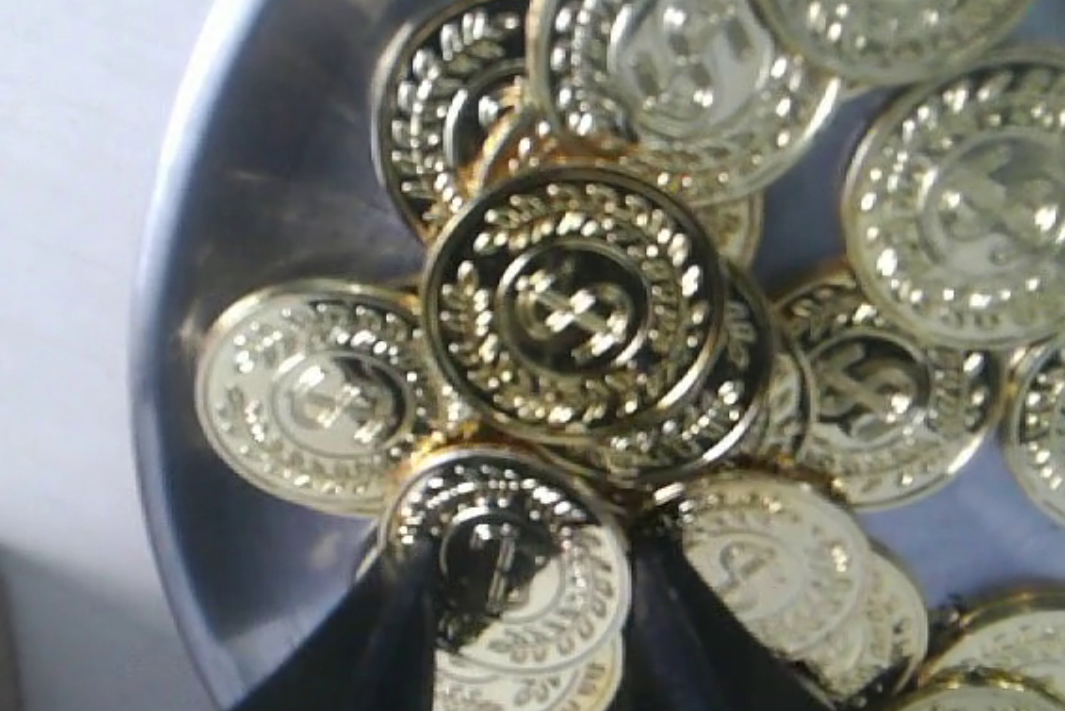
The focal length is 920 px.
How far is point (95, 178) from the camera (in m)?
0.116
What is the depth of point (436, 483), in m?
0.111
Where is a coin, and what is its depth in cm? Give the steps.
Location: (994, 180)
Endpoints: (990, 59), (990, 346)
Apparent size = 346 - 59 = 287 px
True size ~ 3.3 cm
Distance = focal length * true size / apparent size = 920 * 3.3 / 287 = 10.6 cm
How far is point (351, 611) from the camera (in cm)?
9.5
